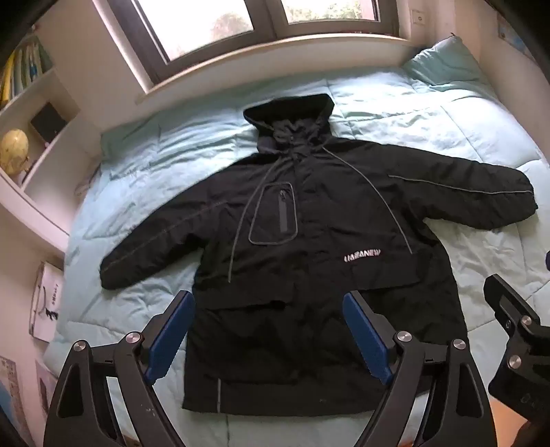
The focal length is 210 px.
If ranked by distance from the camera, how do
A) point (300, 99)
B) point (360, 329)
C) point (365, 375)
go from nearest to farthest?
1. point (360, 329)
2. point (365, 375)
3. point (300, 99)

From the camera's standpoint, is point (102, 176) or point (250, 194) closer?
point (250, 194)

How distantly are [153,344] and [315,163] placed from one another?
536 millimetres

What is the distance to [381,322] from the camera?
82mm

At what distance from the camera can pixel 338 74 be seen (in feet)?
2.244

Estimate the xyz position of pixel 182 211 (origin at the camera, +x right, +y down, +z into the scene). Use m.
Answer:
(-0.247, -0.053, 0.537)

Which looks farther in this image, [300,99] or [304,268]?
[300,99]

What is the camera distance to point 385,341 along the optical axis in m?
0.069

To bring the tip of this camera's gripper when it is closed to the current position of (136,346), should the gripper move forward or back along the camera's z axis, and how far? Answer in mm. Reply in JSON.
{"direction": "back", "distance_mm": 66}

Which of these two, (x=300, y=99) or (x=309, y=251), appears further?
(x=300, y=99)

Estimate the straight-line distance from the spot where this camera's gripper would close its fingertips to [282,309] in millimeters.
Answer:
257

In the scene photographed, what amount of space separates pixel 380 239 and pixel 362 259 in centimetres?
6.7

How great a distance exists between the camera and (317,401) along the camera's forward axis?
26.1 centimetres

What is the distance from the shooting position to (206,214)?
20.15 inches

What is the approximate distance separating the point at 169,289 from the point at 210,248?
0.488 feet

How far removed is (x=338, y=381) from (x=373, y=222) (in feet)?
1.065

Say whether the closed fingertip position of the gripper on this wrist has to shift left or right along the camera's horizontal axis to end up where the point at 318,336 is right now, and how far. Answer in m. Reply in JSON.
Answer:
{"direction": "right", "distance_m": 0.080}

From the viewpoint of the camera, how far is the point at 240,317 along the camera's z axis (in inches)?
14.51

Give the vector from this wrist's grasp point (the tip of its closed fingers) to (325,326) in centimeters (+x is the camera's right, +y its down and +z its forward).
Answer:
(9.1, 13.2, 20.4)

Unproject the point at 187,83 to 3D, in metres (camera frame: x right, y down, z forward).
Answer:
(-0.402, -0.693, 0.755)

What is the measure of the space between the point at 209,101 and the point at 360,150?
2.257 ft

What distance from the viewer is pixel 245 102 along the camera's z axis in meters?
0.748

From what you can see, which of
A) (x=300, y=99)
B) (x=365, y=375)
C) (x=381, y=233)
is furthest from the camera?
(x=300, y=99)

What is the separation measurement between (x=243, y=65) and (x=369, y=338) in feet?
3.305

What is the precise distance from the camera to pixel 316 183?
499 mm

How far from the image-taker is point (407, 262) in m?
0.354

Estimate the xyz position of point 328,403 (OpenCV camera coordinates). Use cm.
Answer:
(9.2, 28.5, 25.3)
